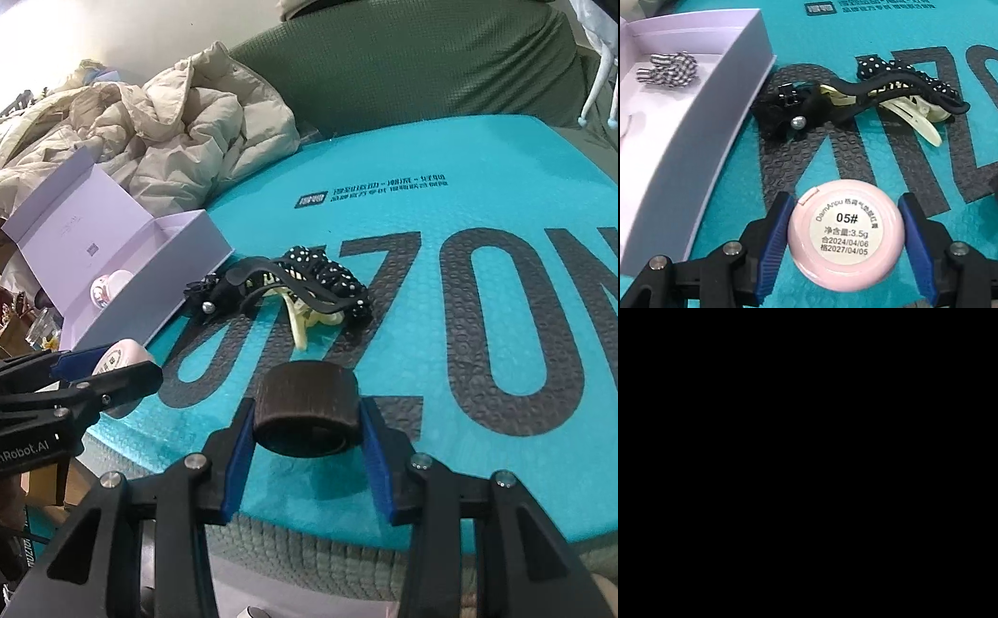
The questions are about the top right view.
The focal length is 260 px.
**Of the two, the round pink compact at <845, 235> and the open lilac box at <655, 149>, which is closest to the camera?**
Between the round pink compact at <845, 235> and the open lilac box at <655, 149>, the one that comes first in depth is the round pink compact.

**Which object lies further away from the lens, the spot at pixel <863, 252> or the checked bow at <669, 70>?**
In terms of distance to the camera, between the spot at pixel <863, 252> and the checked bow at <669, 70> the larger belongs to the checked bow at <669, 70>.

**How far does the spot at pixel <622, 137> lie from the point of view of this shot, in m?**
The range from the camera to the spot at pixel <622, 137> is 0.227m.

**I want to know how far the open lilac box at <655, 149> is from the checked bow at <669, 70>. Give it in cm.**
The checked bow at <669, 70> lies at a distance from the open lilac box at <655, 149> of about 7.7cm.

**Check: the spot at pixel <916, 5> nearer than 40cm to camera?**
Yes

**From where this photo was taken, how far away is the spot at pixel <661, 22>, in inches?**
The spot at pixel <661, 22> lies at roughly 9.5in from the camera.

